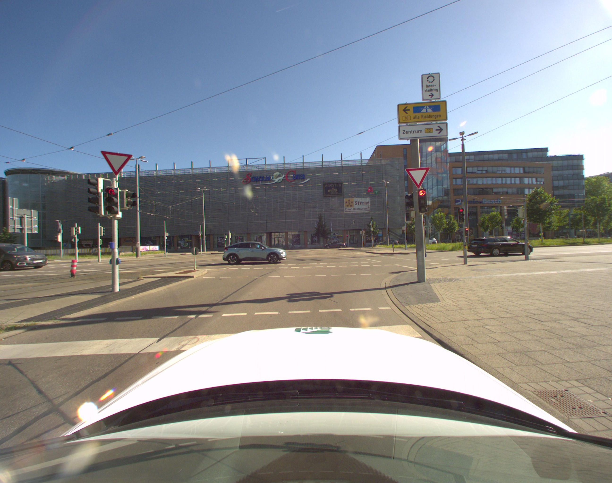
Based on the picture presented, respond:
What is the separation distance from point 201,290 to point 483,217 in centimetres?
6909

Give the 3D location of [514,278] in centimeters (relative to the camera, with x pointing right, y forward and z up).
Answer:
(668, 750, -124)

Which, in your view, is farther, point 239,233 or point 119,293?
point 239,233

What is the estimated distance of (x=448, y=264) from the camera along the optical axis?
13.1 metres

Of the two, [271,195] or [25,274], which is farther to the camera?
[271,195]

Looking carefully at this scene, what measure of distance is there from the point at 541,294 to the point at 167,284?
10.9 meters

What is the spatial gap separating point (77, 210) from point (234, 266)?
82.8m

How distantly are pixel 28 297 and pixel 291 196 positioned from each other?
58.3 metres

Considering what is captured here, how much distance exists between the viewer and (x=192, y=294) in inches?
262

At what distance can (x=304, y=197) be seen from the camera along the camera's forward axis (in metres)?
63.0

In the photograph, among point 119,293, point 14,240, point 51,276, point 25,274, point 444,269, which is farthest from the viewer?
point 14,240

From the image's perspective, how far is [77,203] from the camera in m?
66.4

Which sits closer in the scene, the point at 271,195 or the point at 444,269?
the point at 444,269

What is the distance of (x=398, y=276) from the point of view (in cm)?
952

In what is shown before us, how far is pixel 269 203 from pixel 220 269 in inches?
2067

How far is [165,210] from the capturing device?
64846 millimetres

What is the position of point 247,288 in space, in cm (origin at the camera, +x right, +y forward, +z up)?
(-209, 765, -159)

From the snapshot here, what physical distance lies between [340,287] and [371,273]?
349 cm

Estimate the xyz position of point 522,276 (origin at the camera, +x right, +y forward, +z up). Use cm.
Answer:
(728, 786, -123)

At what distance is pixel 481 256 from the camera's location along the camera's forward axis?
683 inches

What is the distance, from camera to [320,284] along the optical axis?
319 inches

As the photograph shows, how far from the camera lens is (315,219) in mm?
62757

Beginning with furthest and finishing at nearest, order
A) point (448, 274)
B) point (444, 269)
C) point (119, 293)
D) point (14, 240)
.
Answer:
1. point (14, 240)
2. point (444, 269)
3. point (448, 274)
4. point (119, 293)
